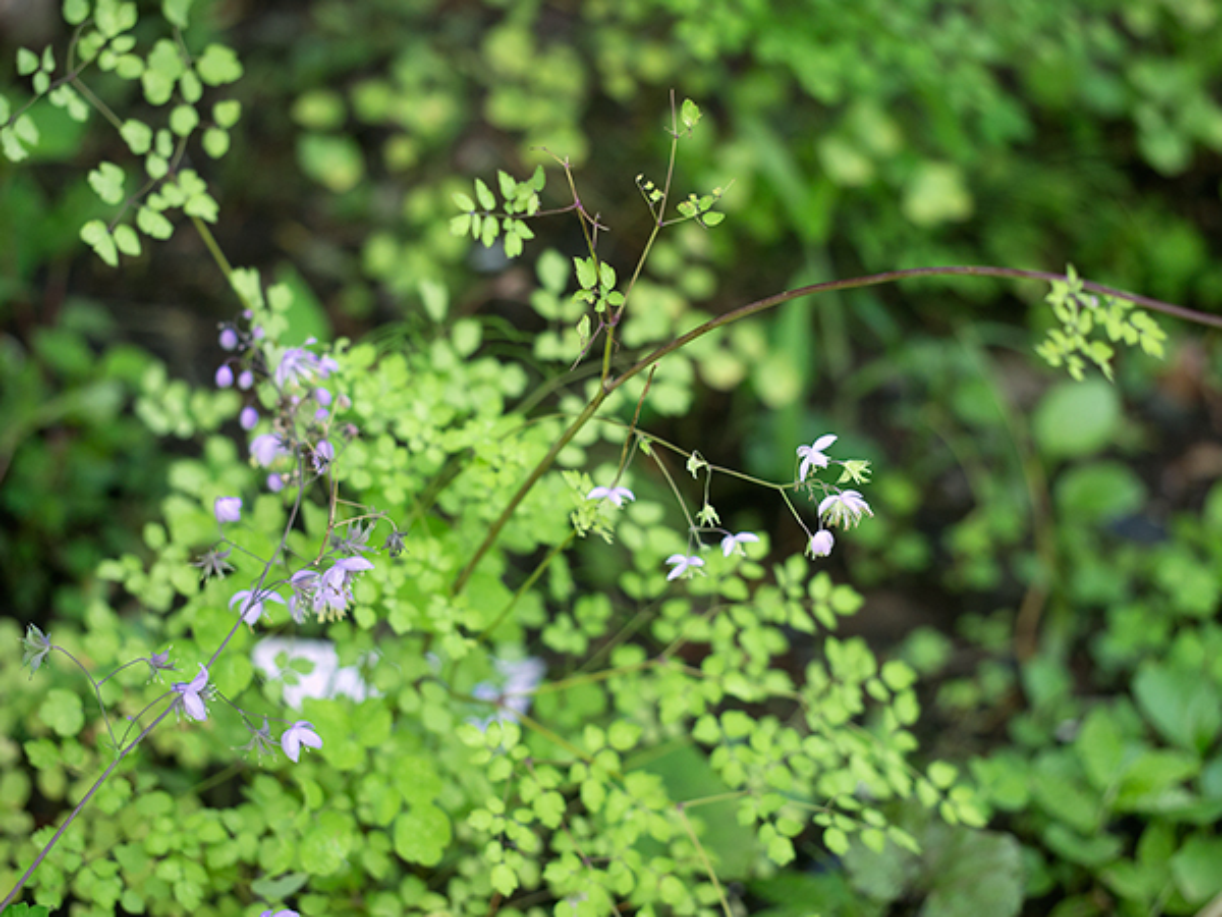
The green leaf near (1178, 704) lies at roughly 56.9cm from the camera.
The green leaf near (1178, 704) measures 3.3cm across.
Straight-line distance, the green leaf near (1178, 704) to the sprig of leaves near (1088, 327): 27.6cm.
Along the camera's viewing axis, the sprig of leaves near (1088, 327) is 37.5cm out.
